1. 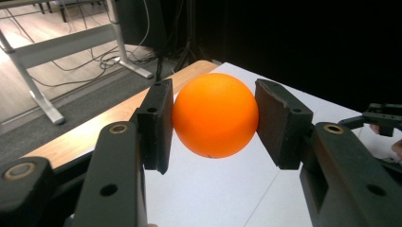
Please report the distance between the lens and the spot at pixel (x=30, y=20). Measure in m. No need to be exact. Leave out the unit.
3.1
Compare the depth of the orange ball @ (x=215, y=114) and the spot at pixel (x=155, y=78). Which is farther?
spot at pixel (x=155, y=78)
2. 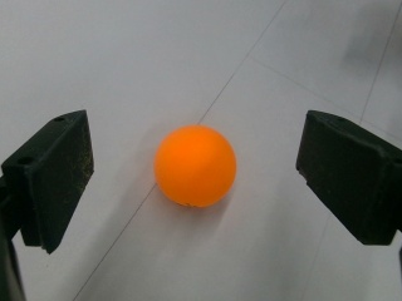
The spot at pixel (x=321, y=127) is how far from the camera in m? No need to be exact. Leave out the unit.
0.1
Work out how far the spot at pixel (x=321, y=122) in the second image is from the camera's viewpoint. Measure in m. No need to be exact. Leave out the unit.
0.1
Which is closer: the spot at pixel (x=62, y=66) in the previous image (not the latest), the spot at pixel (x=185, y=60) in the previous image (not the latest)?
spot at pixel (x=185, y=60) in the previous image (not the latest)
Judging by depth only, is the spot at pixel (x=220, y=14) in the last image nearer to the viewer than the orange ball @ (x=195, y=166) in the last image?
nope
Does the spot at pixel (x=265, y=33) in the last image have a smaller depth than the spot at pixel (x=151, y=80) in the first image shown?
yep
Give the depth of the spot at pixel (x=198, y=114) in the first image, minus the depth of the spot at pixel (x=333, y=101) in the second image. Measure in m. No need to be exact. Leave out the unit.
-0.1
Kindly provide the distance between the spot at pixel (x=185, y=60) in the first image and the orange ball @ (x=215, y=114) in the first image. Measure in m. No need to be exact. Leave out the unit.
1.7
